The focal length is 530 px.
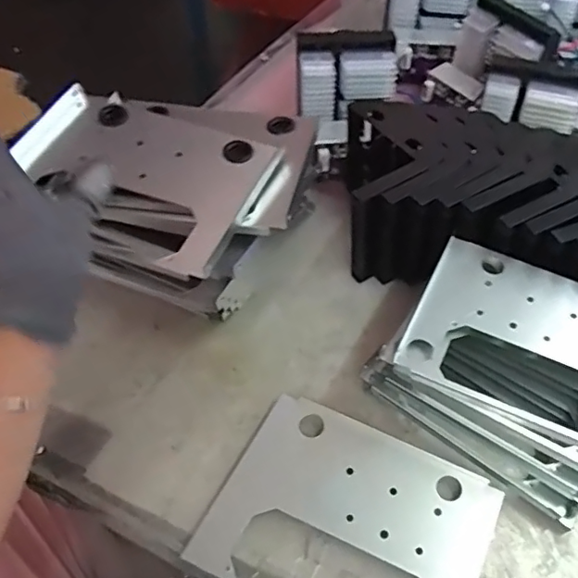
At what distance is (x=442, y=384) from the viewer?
0.382m

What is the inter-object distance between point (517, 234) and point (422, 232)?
0.081 meters

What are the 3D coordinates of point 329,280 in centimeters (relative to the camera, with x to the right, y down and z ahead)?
(4.2, -0.6, 53.6)

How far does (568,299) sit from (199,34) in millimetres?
1581

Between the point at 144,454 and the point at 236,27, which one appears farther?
the point at 236,27

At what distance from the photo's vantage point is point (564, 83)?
1.812 ft

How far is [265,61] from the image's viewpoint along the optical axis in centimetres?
75.9

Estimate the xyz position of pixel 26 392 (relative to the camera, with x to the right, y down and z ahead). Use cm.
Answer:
(-16.9, 7.0, 37.0)

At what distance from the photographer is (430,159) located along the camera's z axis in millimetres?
478

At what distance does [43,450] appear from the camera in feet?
1.411

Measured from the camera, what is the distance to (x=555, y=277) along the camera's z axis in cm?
43.5

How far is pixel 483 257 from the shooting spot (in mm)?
447

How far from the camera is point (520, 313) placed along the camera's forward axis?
409 mm

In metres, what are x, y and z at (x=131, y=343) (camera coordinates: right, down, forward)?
(-0.133, 0.050, 0.484)

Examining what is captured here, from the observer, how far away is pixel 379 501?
38.0 centimetres

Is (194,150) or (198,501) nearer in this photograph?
(198,501)

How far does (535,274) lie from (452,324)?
0.098m

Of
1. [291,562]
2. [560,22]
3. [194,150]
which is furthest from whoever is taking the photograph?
[560,22]

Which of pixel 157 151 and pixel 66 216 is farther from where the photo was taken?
pixel 157 151

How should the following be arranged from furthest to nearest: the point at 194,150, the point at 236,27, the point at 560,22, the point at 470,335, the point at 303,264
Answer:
the point at 236,27 → the point at 560,22 → the point at 303,264 → the point at 194,150 → the point at 470,335

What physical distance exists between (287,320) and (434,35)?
458 mm

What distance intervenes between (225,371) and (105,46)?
1.845 metres

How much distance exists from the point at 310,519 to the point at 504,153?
1.179ft
